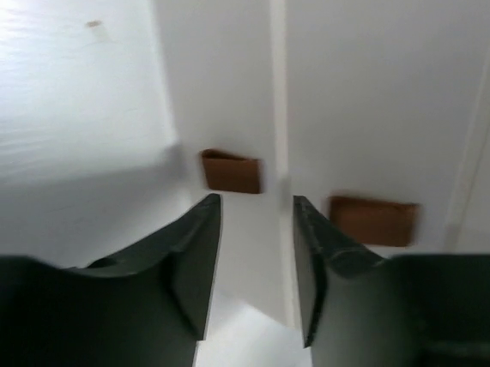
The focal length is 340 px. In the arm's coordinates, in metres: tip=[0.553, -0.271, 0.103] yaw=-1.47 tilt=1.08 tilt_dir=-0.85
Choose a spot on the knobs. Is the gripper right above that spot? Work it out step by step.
Knobs: pixel (229, 172)
Going straight down, the gripper lands at: (146, 168)
Offset right in the image ≈ 0.017 m
Offset up in the image ≈ 0.001 m
Image right, in the arm's axes = (cos(yaw), sin(yaw)) = (cos(-1.47), sin(-1.47)) = (0.101, -0.995)
Image up, in the arm's axes = (-sin(yaw), cos(yaw)) = (0.995, 0.101)
Move = offset right × image right + offset up × image up = 0.017 × (0.101, -0.995) + 0.001 × (0.995, 0.101) = (0.003, -0.017) m
Target = tip + move = (0.553, -0.271) + (0.003, -0.017) = (0.556, -0.288) m
Length of the move = √(0.003² + (-0.017)²) = 0.017 m
Lined up (within 0.02 m)? 0.017 < 0.02, so yes
